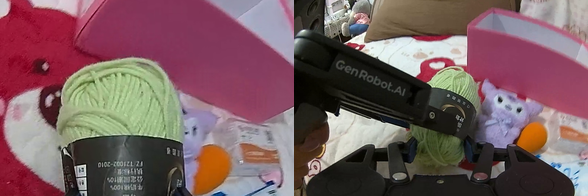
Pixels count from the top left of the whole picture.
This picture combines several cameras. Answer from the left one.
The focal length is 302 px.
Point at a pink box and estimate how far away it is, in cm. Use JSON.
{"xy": [187, 39], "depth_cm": 26.8}
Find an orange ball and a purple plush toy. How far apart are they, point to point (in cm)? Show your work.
Orange ball: at (212, 170), depth ≈ 28.6 cm
Purple plush toy: at (197, 131), depth ≈ 28.9 cm
Difference in the image plane ≈ 4.0 cm
Depth difference = 28.9 − 28.6 = 0.3 cm
Straight-line distance = √(difference in the image plane² + depth difference²) = √(4.0² + 0.3²) = 4.0 cm
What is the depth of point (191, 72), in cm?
31.7
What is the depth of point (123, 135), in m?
0.139
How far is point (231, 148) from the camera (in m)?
0.331
